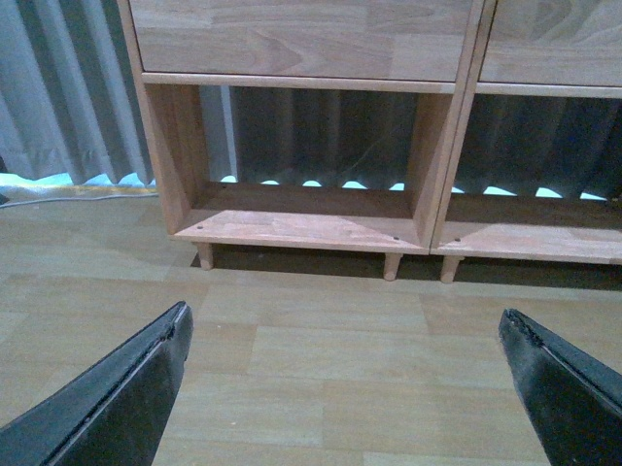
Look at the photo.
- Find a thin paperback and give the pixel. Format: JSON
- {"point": null}
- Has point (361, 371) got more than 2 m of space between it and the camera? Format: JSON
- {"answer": false}
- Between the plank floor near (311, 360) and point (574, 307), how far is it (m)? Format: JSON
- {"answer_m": 0.612}
